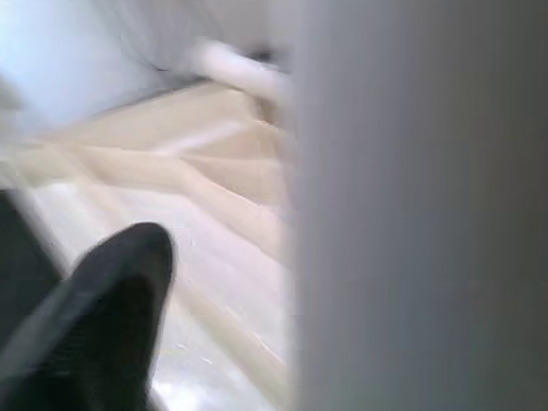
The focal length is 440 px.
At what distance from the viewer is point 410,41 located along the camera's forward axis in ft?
0.256

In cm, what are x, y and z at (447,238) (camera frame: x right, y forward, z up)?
(2.1, 5.3, -0.4)

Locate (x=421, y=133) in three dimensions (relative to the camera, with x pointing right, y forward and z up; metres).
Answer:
(0.026, 0.079, 0.013)

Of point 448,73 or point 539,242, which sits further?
point 448,73

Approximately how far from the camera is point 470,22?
0.071 metres

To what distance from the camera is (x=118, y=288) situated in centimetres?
7.1

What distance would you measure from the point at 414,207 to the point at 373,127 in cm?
3.6

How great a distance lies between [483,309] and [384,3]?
0.058 meters

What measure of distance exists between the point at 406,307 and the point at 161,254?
0.047 meters

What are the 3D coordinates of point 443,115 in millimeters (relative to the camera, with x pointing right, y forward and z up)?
(29, 75, 15)

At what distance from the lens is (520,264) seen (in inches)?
1.96

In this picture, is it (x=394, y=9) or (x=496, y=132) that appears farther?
(x=394, y=9)

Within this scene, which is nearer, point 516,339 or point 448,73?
point 516,339

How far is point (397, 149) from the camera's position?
0.270 feet

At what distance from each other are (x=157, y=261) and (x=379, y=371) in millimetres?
42

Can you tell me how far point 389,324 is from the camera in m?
0.061

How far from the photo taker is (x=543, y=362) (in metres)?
0.052

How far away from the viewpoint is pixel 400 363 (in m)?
0.062

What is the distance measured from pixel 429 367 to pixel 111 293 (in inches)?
1.89

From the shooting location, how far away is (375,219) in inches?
3.53
